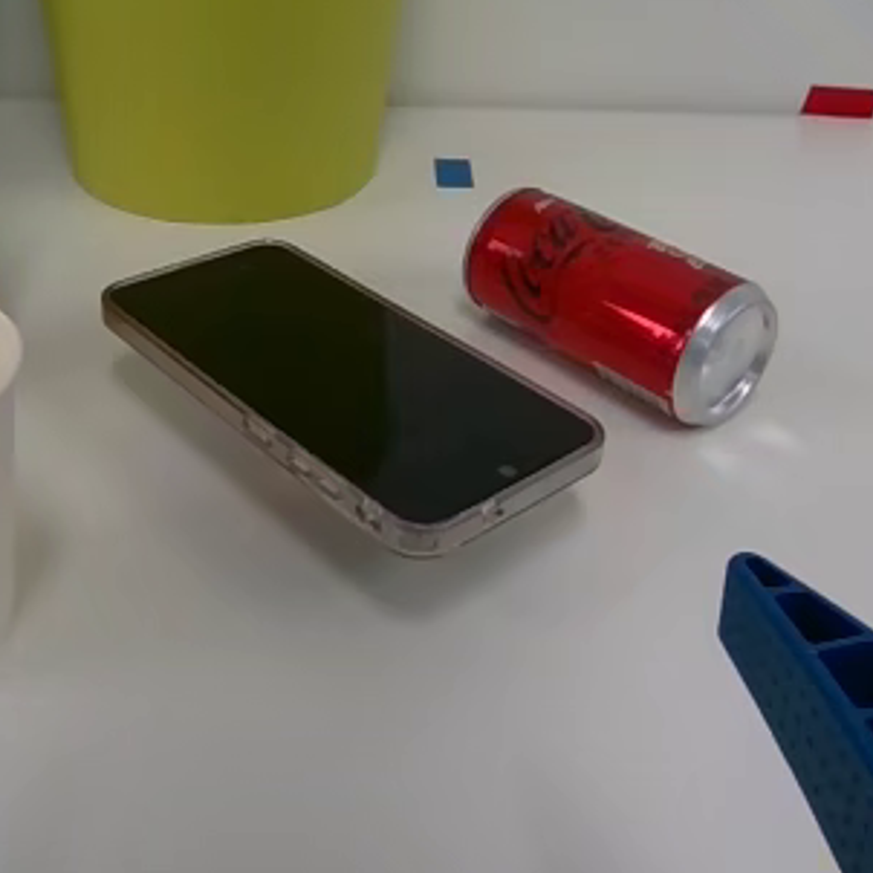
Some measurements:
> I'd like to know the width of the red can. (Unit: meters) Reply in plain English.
The red can measures 0.051 metres across.
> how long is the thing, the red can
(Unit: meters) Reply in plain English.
The longest side of the red can is approximately 0.115 metres.
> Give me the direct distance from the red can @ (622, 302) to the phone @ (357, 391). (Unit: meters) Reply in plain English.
The vector from the red can to the phone has a length of 0.106 metres.
